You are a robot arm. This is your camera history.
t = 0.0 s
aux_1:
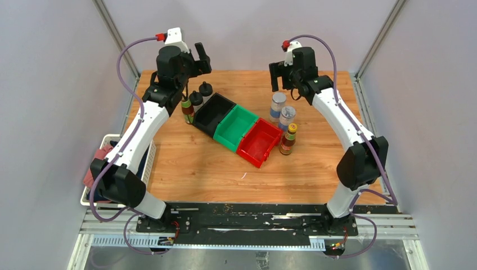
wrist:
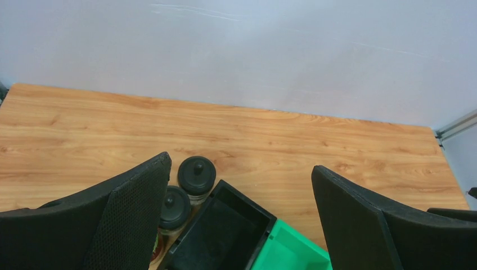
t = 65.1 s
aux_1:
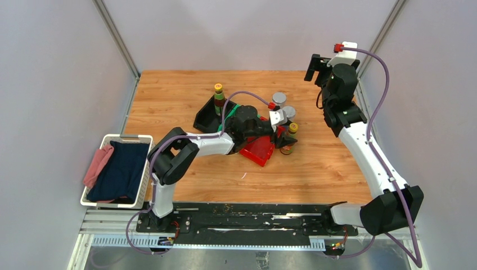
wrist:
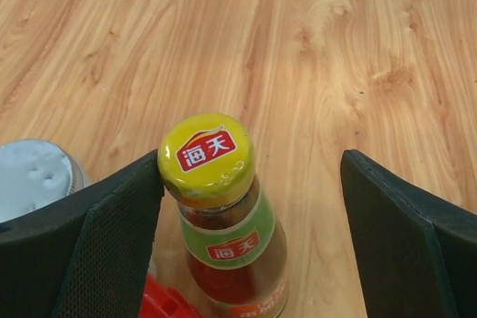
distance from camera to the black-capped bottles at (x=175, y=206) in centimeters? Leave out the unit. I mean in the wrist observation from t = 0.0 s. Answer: 35.8
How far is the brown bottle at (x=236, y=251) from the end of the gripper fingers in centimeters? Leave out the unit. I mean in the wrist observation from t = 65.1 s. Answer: 4.6
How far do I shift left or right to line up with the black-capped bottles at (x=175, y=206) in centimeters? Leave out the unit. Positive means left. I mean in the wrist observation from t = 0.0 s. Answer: 10.0
